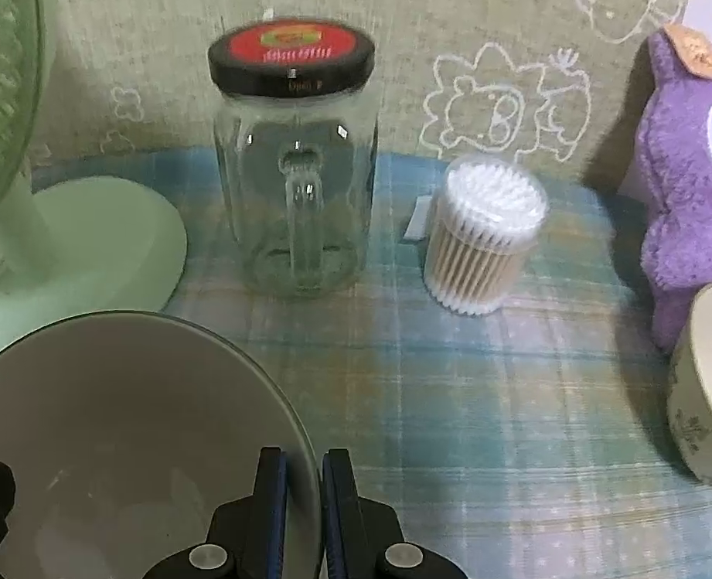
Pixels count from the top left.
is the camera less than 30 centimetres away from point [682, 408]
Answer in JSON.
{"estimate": true}
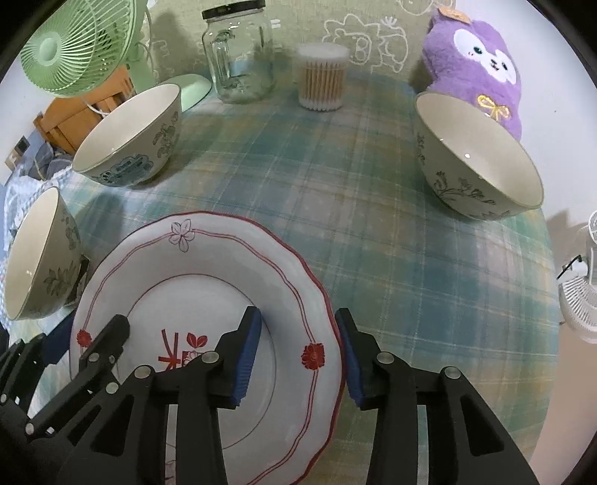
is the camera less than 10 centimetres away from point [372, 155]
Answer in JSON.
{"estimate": false}
